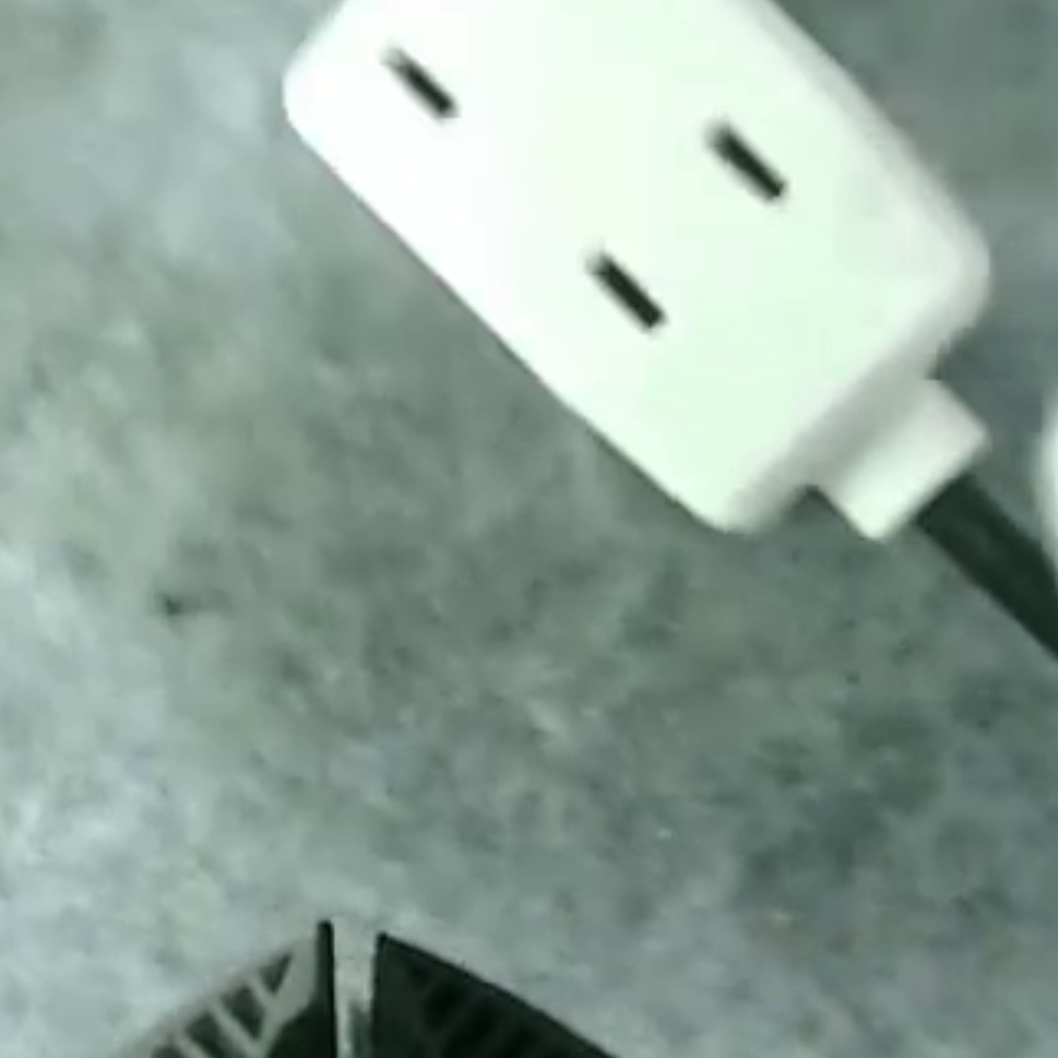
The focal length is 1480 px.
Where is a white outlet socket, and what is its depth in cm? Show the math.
Position in the image: (633, 224)
Endpoints: (530, 370), (836, 64)
Size in the image = √((836 − 530)² + (370 − 64)²) = 433 px
True size ≈ 2.9 cm
Depth = focal length × true size / size in the image = 1480 × 2.9 / 433 = 9.9 cm
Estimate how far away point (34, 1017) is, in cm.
15.1
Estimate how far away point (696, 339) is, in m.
0.106
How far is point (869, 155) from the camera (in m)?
0.101
